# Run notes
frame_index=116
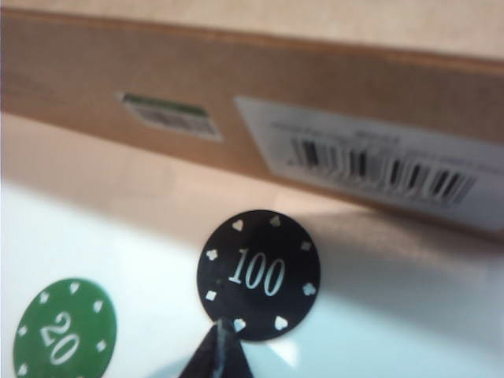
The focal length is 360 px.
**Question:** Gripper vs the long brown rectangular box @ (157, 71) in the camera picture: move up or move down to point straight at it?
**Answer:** Up

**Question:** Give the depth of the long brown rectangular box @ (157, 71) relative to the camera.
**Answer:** 7.4cm

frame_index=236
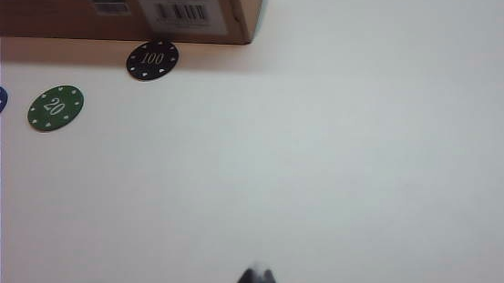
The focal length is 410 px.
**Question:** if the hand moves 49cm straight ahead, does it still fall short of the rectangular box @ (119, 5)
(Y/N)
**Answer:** N

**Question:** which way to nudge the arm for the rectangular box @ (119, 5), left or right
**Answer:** Left

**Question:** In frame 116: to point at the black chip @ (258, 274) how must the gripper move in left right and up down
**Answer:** Right: 0.9cm / up: 0.2cm

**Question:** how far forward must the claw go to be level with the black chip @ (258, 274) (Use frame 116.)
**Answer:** 1.7cm

